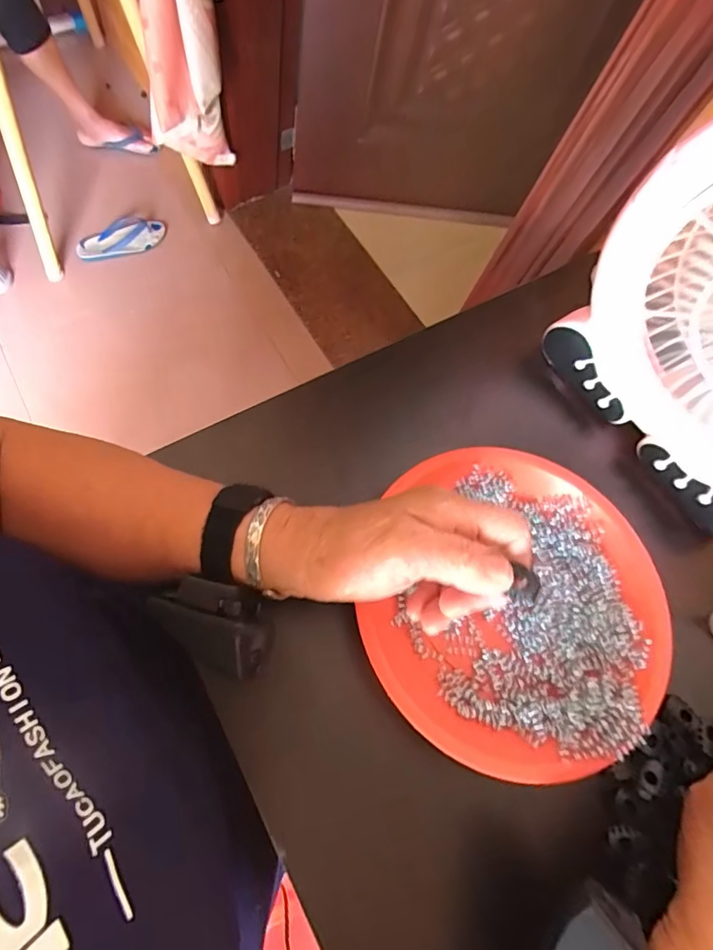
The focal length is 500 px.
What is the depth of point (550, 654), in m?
0.312
